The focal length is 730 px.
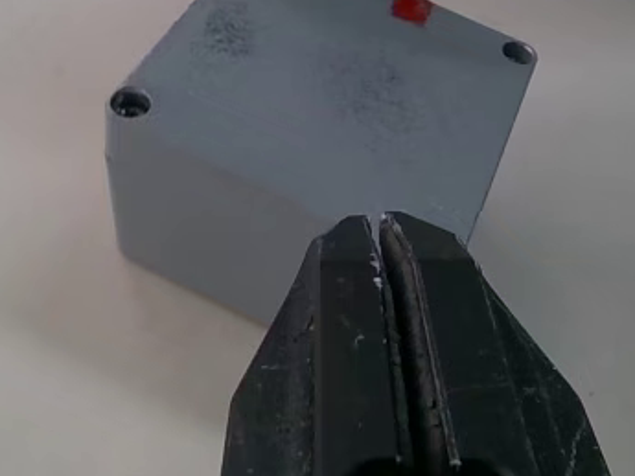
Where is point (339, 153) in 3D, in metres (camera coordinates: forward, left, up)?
(0.133, -0.004, 0.016)

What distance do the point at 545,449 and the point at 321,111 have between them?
0.089m

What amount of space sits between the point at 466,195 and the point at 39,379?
0.093 metres

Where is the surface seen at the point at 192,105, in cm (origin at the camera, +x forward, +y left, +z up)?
(13.2, 2.3, 2.5)

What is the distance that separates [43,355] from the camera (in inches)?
5.93

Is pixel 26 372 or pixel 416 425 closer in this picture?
pixel 416 425

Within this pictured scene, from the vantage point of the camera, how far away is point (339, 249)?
79mm

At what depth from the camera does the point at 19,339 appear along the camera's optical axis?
0.496ft

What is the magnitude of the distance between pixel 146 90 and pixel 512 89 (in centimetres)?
7.6

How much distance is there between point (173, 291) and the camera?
0.164 m

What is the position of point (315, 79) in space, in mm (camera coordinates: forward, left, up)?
(142, 0, 32)

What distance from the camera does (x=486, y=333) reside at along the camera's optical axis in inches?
2.68

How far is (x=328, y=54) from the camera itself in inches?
5.76

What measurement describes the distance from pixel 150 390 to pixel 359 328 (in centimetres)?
9.4

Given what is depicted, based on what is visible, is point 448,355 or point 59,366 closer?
point 448,355

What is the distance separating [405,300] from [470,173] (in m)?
0.069

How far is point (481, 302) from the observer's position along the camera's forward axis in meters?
0.071

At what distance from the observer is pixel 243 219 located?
5.34 inches

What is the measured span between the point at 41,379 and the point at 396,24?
0.105 m

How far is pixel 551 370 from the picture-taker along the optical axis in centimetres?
6.8
